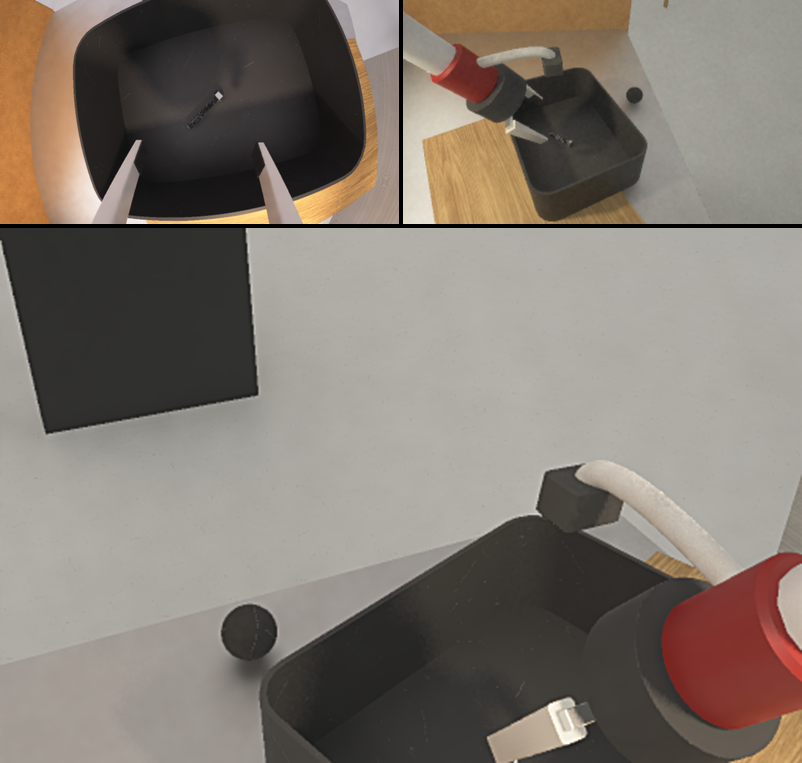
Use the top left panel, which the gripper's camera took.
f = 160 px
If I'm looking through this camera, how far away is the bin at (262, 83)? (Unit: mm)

around 177 millimeters

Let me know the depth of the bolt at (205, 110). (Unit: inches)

around 7.0 inches

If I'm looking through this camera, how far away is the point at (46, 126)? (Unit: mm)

around 248 millimeters

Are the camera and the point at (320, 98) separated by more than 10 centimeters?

yes

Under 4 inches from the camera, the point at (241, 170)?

no

